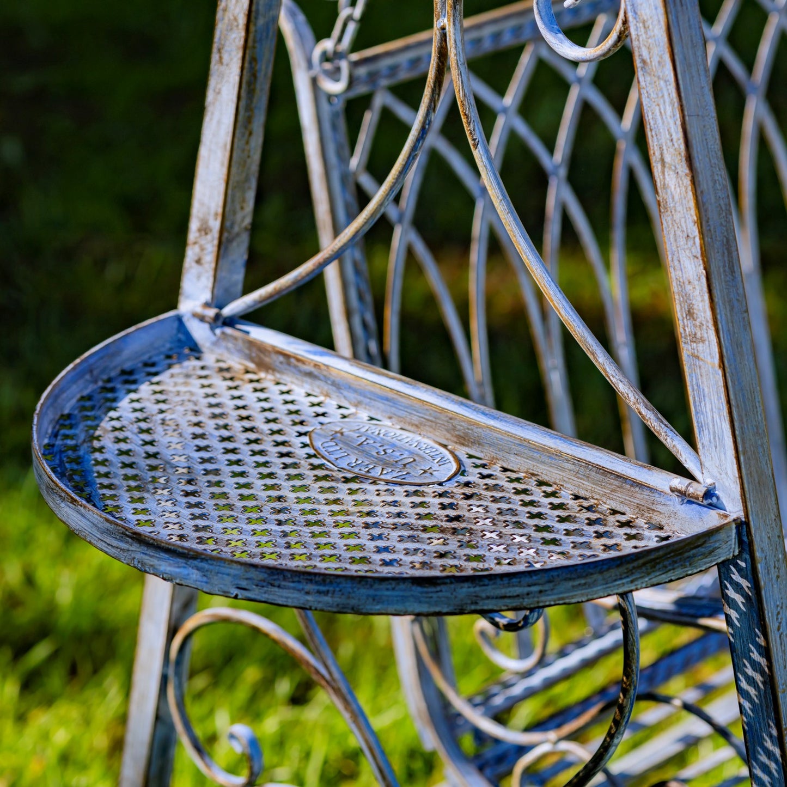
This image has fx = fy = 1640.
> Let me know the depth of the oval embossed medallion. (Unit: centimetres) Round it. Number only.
93
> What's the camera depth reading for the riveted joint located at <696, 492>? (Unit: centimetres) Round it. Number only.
85
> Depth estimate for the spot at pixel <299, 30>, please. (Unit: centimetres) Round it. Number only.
122
